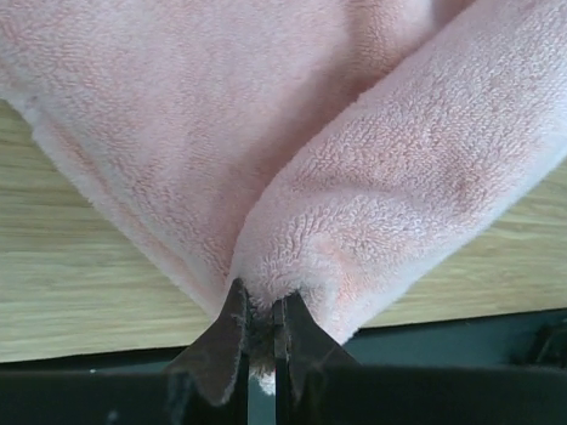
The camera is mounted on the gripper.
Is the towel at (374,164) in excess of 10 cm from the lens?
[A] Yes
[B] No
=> A
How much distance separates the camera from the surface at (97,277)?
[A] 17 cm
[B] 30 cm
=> A
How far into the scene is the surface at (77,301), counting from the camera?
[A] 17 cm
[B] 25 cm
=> A
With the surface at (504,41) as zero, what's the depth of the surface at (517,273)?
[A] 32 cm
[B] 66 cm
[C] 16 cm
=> C
